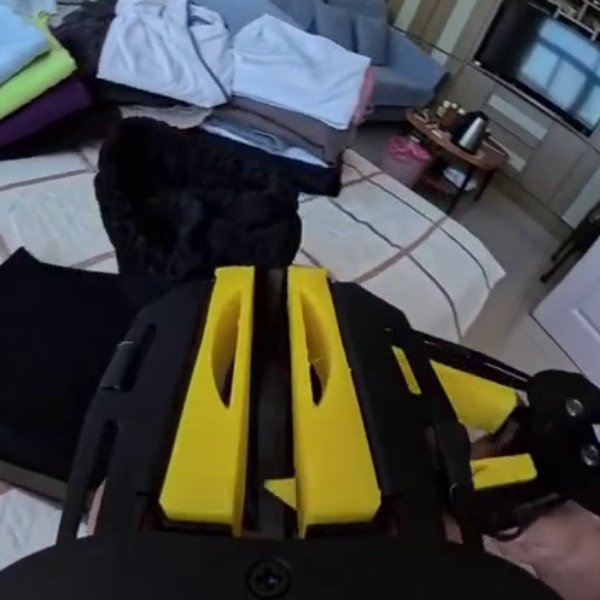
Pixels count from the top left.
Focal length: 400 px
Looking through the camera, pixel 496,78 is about 370 cm away.
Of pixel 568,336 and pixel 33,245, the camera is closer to pixel 33,245.
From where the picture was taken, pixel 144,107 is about 76 cm away.
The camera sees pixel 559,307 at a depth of 247 cm.
